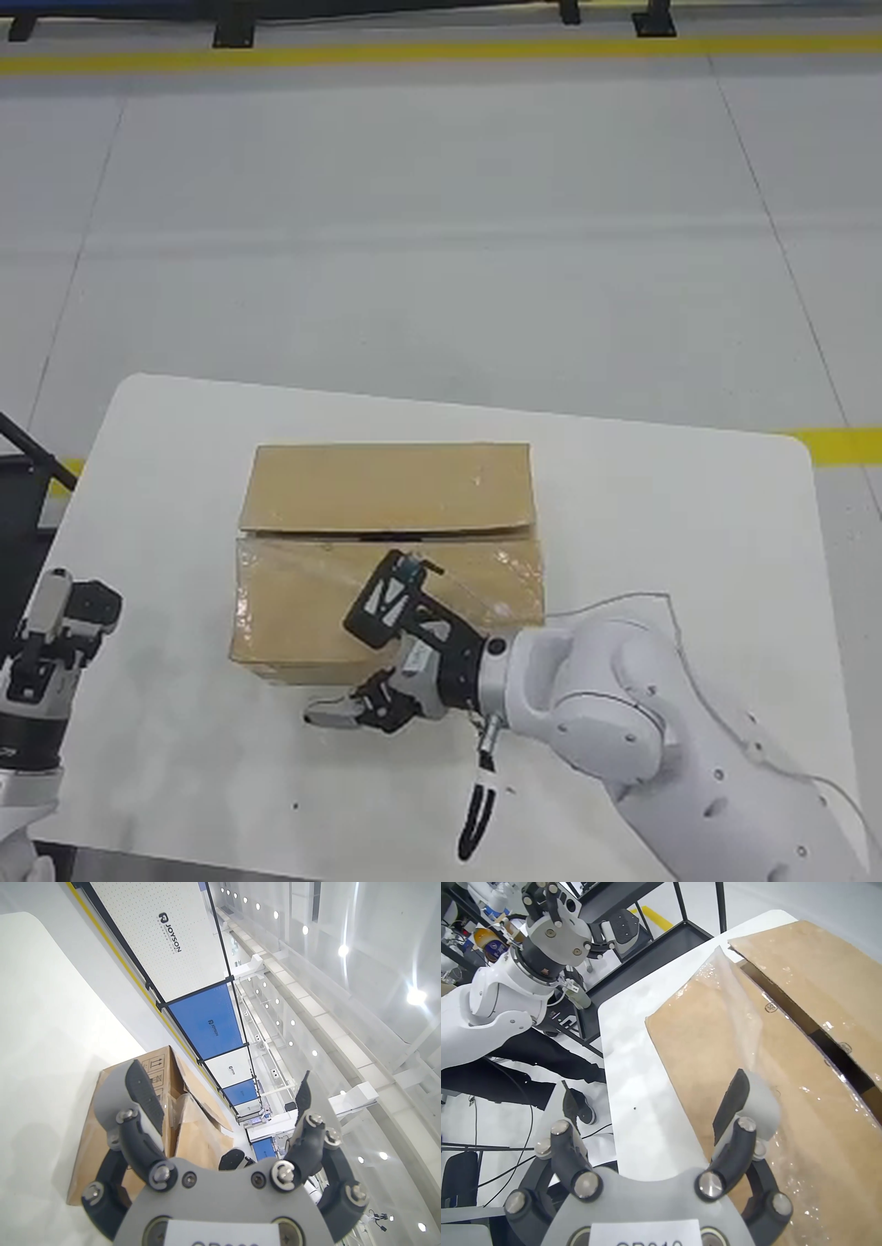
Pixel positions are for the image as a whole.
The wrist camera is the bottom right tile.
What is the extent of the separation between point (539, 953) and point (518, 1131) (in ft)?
5.100

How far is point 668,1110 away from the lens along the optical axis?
13.22 inches

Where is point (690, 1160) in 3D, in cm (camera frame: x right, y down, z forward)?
(6.3, 16.9, 29.1)

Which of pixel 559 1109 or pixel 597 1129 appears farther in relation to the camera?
pixel 597 1129

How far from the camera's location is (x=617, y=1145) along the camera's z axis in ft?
1.155

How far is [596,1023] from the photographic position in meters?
0.802

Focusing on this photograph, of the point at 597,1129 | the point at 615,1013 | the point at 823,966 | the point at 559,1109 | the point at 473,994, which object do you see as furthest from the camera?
the point at 597,1129

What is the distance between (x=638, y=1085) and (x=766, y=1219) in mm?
329

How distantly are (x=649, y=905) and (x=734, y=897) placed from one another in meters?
0.911

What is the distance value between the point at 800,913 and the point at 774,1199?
1.860 metres

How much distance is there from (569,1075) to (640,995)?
2.023 feet

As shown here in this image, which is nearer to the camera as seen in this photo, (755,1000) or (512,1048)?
(755,1000)

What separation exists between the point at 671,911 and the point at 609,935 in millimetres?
1901

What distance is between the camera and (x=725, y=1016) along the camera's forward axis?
165 millimetres

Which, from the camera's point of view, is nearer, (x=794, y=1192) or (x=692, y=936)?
(x=794, y=1192)

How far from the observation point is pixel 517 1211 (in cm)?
6.0

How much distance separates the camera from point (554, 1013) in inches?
48.67

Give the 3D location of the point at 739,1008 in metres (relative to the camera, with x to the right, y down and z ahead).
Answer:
(0.083, -0.054, 0.157)

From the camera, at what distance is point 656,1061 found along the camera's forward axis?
0.386 m

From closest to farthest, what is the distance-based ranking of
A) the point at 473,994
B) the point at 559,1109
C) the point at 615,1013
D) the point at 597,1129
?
the point at 559,1109
the point at 473,994
the point at 615,1013
the point at 597,1129

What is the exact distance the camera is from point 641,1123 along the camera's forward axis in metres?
0.348

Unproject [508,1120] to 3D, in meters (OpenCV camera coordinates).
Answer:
(-1.215, 0.464, 1.355)

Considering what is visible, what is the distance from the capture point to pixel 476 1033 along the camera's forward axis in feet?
0.820
